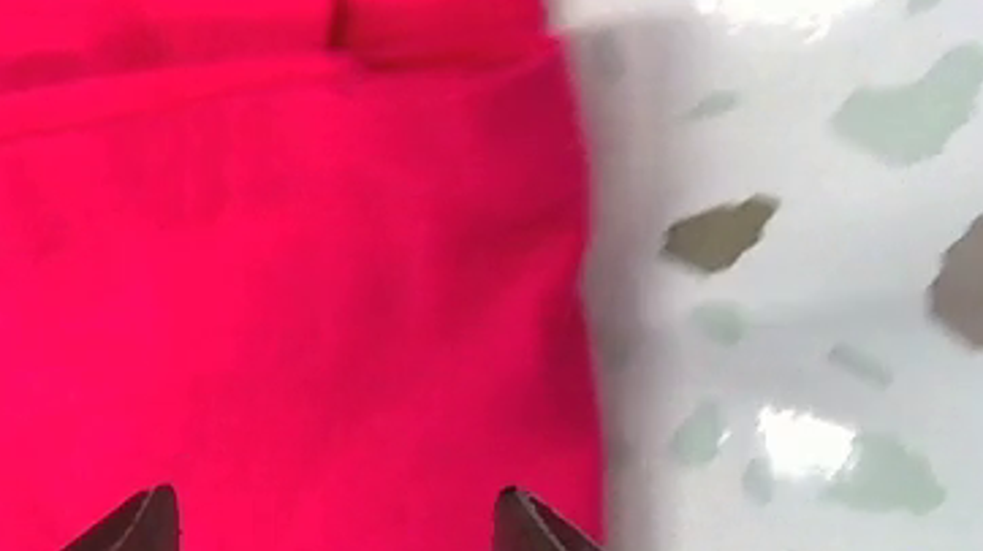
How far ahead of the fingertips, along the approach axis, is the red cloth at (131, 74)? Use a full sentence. Looking down the gripper's axis, the fingertips are behind the red cloth at (131, 74) by 9.7 centimetres.
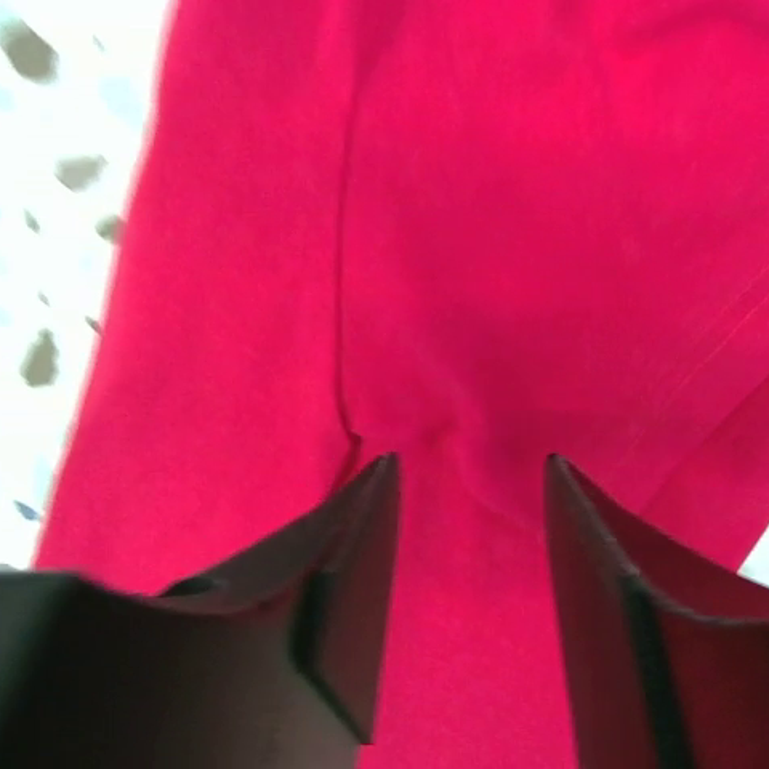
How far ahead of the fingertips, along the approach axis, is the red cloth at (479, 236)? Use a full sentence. Looking down the gripper's axis, the fingertips are behind the red cloth at (479, 236) by 7.2 centimetres.
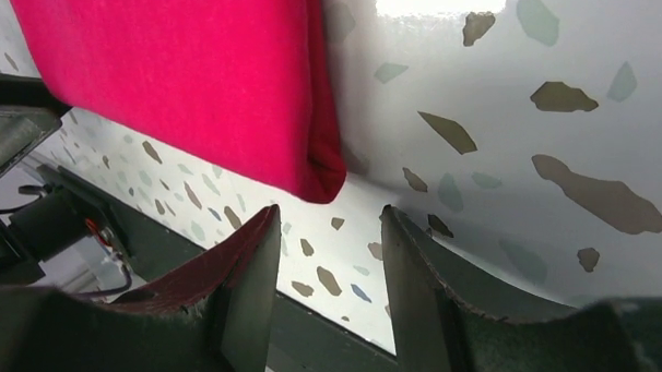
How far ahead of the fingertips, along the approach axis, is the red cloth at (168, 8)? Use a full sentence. Looking down the gripper's axis, the fingertips are behind the red cloth at (168, 8) by 5.1 centimetres.
